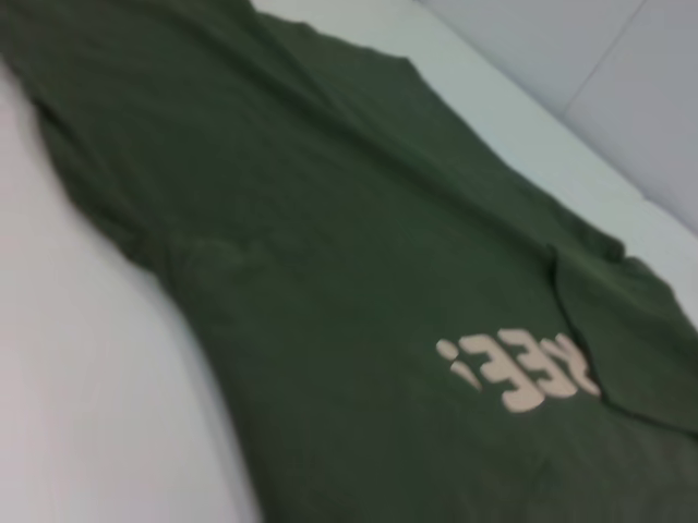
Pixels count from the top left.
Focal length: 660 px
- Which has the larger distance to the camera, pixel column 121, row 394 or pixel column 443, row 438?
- Pixel column 443, row 438.
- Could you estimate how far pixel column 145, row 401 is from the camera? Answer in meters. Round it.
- 0.25 m.
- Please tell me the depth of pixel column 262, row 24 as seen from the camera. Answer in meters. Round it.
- 0.64 m.
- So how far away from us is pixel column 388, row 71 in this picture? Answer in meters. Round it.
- 0.76 m.
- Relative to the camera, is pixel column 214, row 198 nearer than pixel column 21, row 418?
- Nope.
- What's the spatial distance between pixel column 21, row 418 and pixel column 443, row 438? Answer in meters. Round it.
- 0.18 m.
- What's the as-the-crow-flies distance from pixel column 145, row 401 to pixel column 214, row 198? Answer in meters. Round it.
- 0.15 m.
